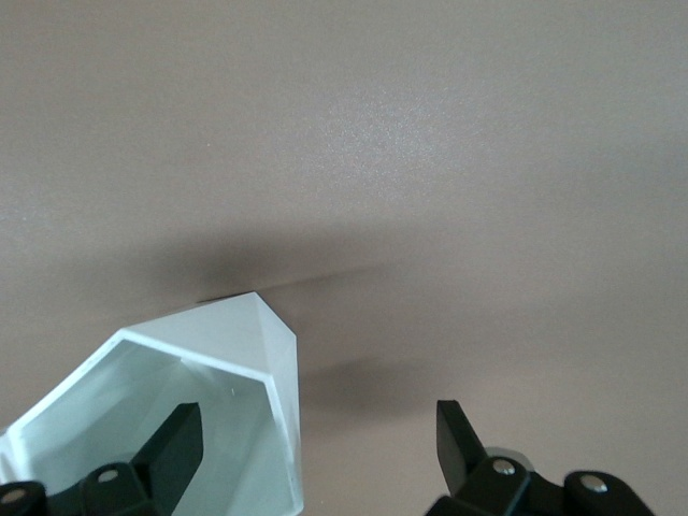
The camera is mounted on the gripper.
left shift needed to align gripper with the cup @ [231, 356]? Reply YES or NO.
YES

